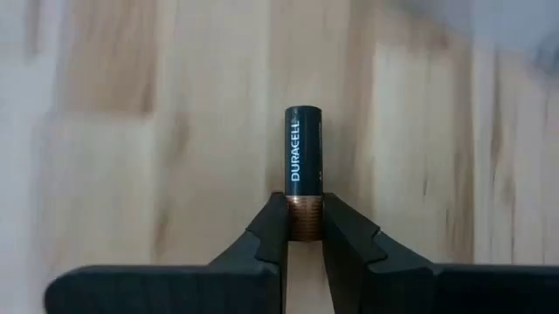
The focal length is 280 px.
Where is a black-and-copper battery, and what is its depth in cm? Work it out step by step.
Location: (303, 116)
Opposite edges: (303, 105), (303, 241)
Apparent span = 241 - 105 = 136 px
Physical span ≈ 4.8 cm
Distance from the camera = focal length * physical span / apparent span = 280 * 4.8 / 136 = 9.9 cm
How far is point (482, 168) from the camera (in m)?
0.127
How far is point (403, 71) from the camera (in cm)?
12.6
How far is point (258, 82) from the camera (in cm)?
12.0
